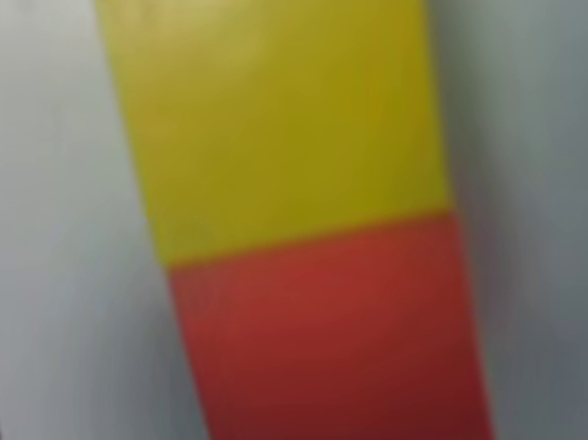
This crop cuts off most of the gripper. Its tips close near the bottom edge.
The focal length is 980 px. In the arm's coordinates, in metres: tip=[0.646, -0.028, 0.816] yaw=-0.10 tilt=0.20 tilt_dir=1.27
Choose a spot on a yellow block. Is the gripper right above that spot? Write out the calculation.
Yellow block: pixel (326, 142)
Where the gripper would land: (354, 334)
Error right in the picture ≈ -0.005 m
Error up in the picture ≈ 0.034 m
Picture right, in the arm's axes = (cos(yaw), sin(yaw)) = (cos(-0.10), sin(-0.10)) = (0.995, -0.100)
Picture up, in the arm's axes = (-sin(yaw), cos(yaw)) = (0.100, 0.995)
Move = error right · picture right + error up · picture up = -0.005 · (0.995, -0.100) + 0.034 · (0.100, 0.995) = (-0.002, 0.034) m
Goal = tip + move = (0.646, -0.028) + (-0.002, 0.034) = (0.644, 0.006) m
Distance to move = √((-0.002)² + 0.034²) = 0.034 m
Lined up (within 0.02 m)? 0.034 ≥ 0.02, so no
